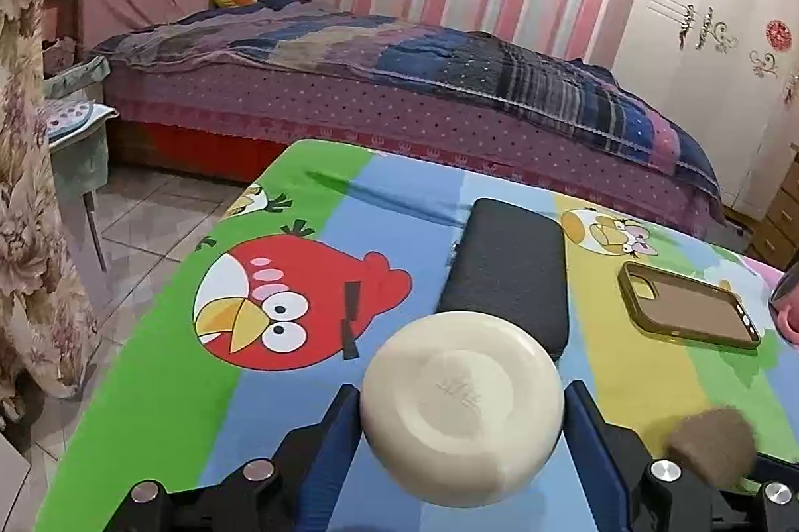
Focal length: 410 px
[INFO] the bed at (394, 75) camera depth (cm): 92.2
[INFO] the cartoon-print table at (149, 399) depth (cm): 14.9
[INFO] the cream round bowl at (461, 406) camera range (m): 0.106
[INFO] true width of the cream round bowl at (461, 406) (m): 0.056
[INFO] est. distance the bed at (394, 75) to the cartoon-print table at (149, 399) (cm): 97.4
